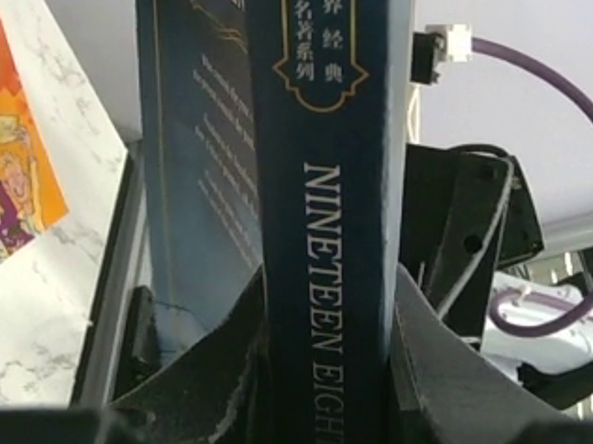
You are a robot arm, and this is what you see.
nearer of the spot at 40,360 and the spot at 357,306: the spot at 357,306
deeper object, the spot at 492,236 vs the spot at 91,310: the spot at 91,310
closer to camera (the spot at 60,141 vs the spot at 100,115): the spot at 60,141
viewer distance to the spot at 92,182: 0.63m
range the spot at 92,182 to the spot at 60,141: 0.05m
